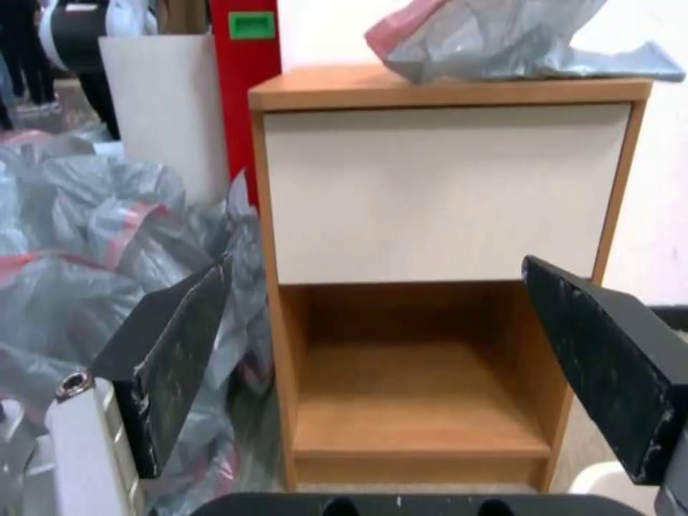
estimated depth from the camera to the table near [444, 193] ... 36.3 cm.
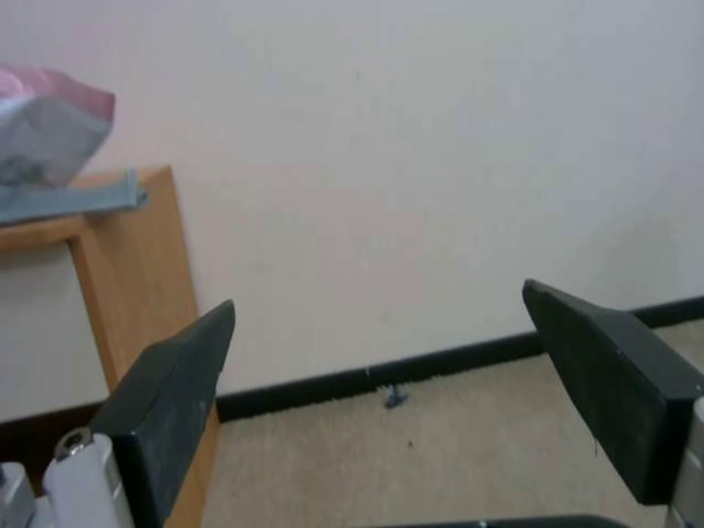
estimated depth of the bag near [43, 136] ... 40.7 cm.
